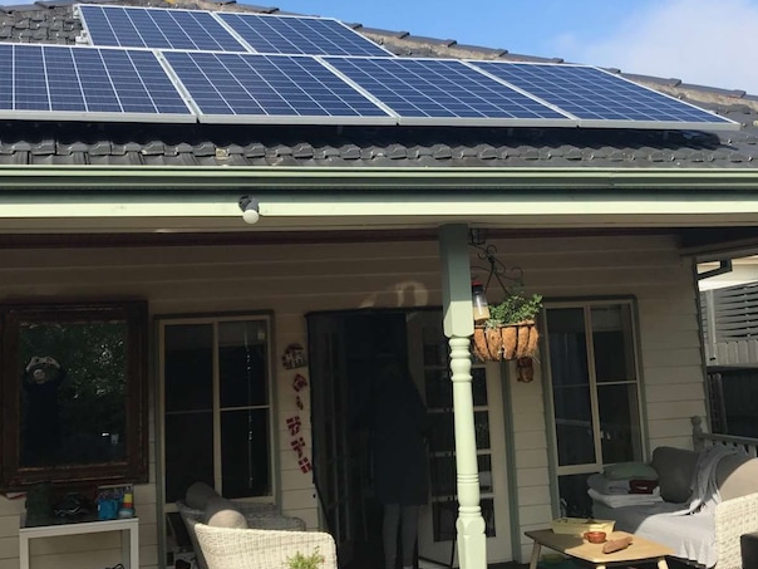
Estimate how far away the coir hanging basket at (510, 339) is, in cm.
442.2
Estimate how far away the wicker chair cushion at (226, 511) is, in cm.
464.8
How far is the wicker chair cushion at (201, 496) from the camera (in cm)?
535.5
